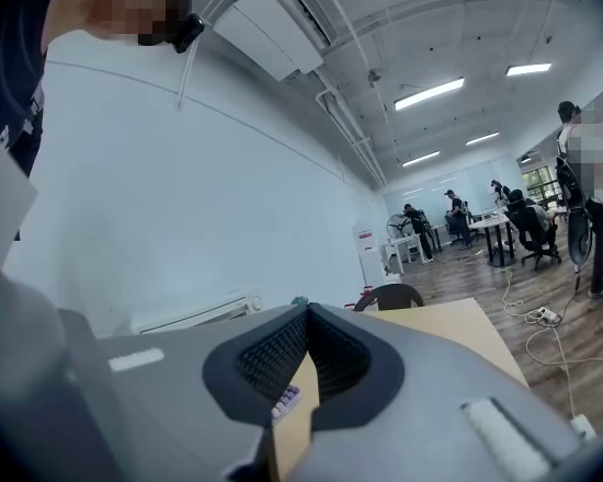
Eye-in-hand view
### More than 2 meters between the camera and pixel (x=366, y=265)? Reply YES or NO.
YES

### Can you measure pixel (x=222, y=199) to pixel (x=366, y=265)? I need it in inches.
That's roughly 87 inches.

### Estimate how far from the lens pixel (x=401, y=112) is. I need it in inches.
Somewhere near 114 inches.

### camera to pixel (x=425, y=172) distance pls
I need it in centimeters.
I'd say 406 centimeters.

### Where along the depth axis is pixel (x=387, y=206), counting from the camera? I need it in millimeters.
Its depth is about 4727 millimeters.

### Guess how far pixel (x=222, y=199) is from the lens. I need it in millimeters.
Looks like 855 millimeters.

